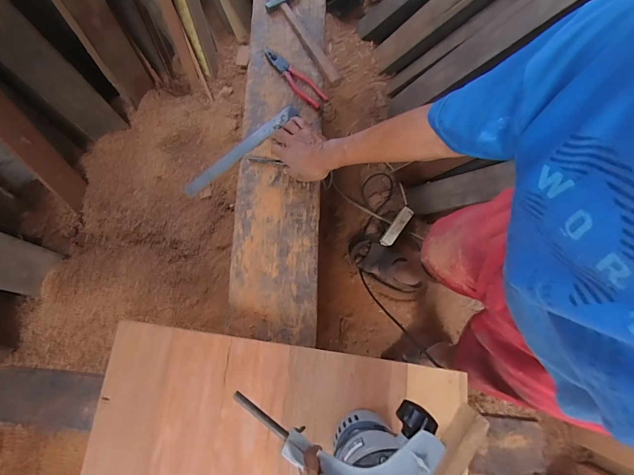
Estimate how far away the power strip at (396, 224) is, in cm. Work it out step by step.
Edge pixels: (409, 208), (383, 246)
Real size ≈ 17.3 cm
Size in the image = √((409 − 383)² + (246 − 208)²) = 46 px
Focal length ≈ 340 px
Distance from the camera = focal length × real size ÷ size in the image = 340 × 17.3 ÷ 46 = 127.9 cm
